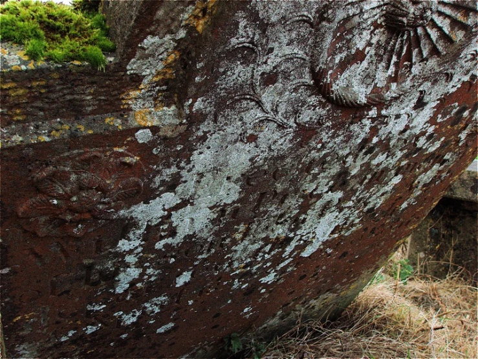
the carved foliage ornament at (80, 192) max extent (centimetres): 16.0
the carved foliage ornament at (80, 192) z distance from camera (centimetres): 65.8
